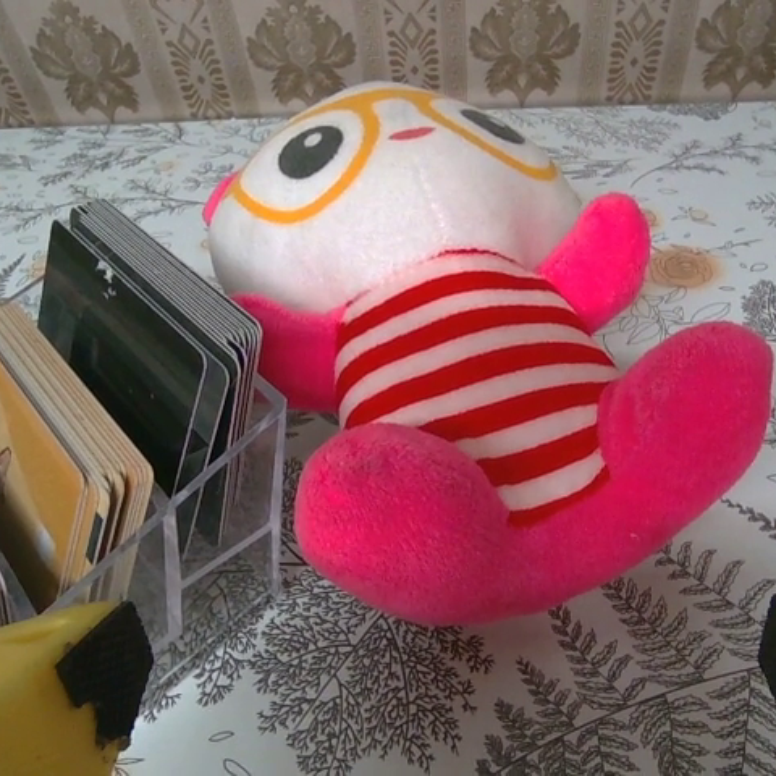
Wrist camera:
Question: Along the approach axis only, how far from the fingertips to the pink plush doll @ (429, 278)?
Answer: roughly 91 millimetres

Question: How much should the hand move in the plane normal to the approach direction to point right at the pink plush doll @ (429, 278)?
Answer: 6 millimetres left; 28 millimetres up

